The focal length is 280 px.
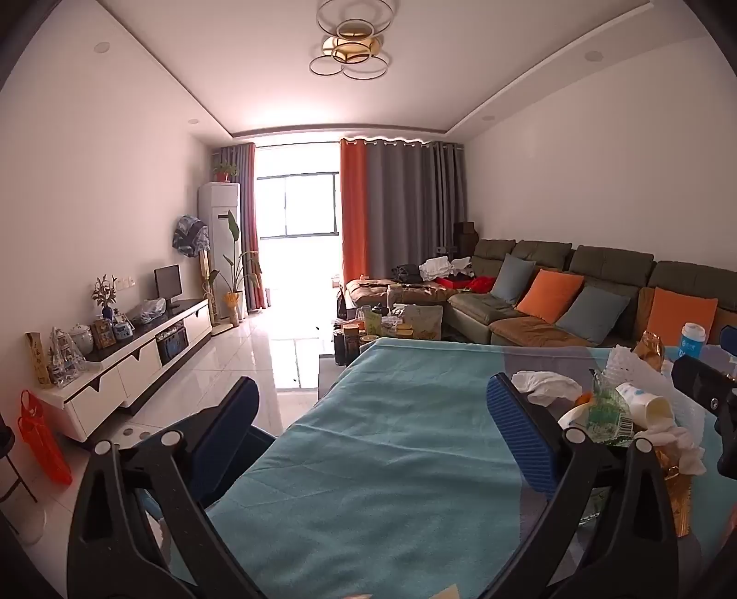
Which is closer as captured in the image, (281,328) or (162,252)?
(162,252)

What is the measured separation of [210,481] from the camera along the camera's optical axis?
6.0 centimetres

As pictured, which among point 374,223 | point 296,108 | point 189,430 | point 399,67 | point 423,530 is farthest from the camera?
point 374,223

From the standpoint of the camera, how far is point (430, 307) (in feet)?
3.767

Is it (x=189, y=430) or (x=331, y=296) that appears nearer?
(x=189, y=430)

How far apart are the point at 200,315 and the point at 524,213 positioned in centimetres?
312.3

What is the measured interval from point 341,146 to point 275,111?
0.992 m

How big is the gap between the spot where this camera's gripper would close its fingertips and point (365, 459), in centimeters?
11.9

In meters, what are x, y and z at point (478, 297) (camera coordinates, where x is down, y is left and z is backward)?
(-0.002, -0.829, -2.129)

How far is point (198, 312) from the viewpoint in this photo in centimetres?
216.0

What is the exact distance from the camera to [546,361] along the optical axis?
0.368 meters

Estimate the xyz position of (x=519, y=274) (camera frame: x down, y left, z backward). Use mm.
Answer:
(-173, -1115, -1957)

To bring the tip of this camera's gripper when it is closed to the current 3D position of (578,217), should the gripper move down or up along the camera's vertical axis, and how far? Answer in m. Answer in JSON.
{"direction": "up", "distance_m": 0.640}

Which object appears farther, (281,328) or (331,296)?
(331,296)

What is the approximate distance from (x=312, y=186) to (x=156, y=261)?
7.101 ft

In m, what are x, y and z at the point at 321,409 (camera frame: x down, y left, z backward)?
(0.121, 0.055, -0.286)

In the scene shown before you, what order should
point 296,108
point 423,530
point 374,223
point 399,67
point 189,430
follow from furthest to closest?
1. point 374,223
2. point 296,108
3. point 399,67
4. point 423,530
5. point 189,430

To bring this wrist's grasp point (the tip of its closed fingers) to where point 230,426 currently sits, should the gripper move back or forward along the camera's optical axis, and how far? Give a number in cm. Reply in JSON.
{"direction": "back", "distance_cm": 5.2}

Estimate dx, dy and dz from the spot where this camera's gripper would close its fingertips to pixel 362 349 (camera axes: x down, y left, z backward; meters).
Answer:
(0.163, 0.038, -0.934)

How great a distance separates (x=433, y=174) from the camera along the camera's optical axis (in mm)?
3349

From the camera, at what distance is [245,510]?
0.465 feet

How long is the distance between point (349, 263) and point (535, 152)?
2.426 meters

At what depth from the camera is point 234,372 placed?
1.782 meters

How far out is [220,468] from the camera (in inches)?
2.62

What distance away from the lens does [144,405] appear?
3.921ft

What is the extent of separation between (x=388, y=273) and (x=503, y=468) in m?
3.392

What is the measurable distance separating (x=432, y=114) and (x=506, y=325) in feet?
7.992
